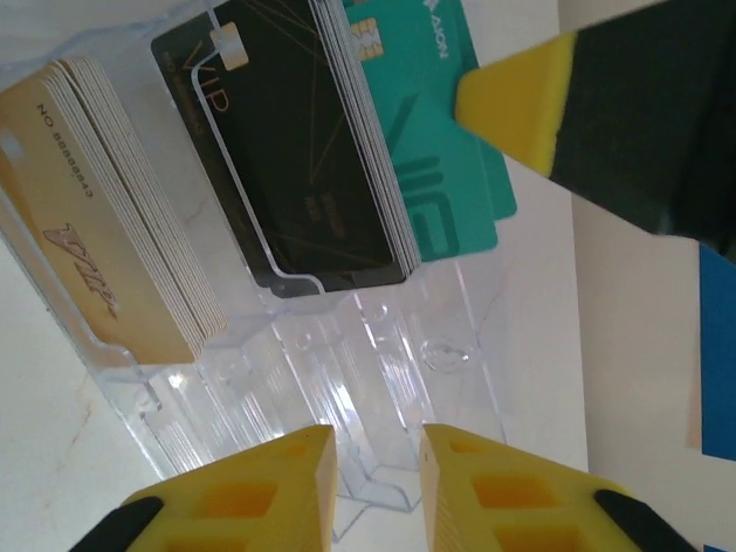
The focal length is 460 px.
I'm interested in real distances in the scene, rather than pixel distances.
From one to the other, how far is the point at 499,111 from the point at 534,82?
0.042 feet

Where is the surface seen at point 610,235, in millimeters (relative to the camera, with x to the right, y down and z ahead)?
(308, -51, 579)

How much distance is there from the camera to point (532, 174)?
0.48 metres

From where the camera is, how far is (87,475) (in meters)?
0.17

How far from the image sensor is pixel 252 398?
0.22m

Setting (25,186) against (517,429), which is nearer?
(25,186)

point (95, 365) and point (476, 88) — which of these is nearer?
point (476, 88)

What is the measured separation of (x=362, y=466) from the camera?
27.4cm

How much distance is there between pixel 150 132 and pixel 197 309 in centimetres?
8.7

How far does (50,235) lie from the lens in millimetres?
140

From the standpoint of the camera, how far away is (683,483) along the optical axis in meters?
0.58

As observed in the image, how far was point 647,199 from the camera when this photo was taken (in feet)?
0.38

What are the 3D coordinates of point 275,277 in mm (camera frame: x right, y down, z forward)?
(-33, 1, 164)

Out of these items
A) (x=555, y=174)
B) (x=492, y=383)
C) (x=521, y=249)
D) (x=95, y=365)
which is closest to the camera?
(x=555, y=174)

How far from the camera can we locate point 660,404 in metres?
0.58

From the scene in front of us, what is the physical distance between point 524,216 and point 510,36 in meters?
0.17

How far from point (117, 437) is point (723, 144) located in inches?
8.43

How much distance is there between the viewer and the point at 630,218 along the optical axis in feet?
0.39

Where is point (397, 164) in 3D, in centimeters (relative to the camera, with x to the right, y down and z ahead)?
(1.0, -3.7, 15.0)

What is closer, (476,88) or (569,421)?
(476,88)

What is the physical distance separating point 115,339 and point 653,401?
2.109 ft

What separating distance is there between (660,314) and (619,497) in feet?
1.96

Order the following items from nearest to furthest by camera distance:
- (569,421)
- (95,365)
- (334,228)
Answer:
1. (334,228)
2. (95,365)
3. (569,421)
